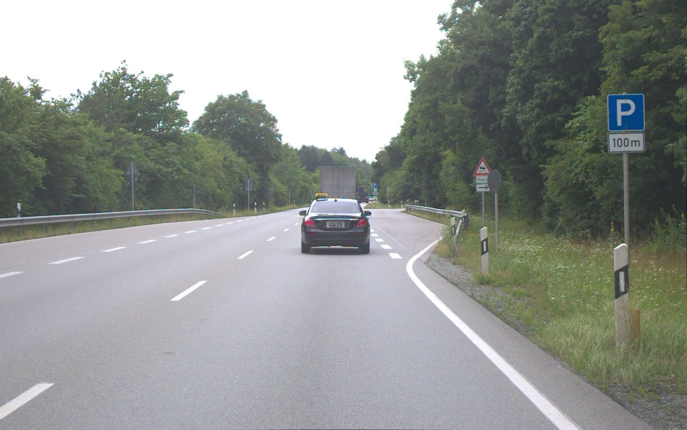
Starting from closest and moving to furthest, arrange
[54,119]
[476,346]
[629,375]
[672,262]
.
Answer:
1. [629,375]
2. [476,346]
3. [672,262]
4. [54,119]

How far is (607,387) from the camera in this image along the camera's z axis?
9.80 metres

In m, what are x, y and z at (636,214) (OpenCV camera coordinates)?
(8.51, 0.10, 35.28)

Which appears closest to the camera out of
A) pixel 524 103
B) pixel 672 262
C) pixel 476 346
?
pixel 476 346

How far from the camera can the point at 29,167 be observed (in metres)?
49.6

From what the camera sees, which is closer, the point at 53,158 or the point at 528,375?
the point at 528,375

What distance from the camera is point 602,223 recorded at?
40392mm

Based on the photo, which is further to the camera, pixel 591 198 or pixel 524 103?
pixel 524 103

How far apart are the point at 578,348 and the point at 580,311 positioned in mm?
3980

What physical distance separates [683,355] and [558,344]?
64.0 inches

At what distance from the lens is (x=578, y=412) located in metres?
8.68

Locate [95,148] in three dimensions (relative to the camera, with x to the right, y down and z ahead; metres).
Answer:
(-11.63, -2.93, 58.06)

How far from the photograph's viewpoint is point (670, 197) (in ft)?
117

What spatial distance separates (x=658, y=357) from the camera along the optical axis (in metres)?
10.5

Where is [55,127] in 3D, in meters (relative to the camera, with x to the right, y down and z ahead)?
(-12.90, -3.73, 55.40)

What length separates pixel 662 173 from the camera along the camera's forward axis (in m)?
34.4

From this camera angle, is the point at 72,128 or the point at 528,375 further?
the point at 72,128

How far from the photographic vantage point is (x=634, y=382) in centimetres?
980

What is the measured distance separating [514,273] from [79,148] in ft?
139

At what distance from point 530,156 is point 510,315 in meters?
42.8

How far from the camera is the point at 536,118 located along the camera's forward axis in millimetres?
46355

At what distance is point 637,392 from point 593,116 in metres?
30.6

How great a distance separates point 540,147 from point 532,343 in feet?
124
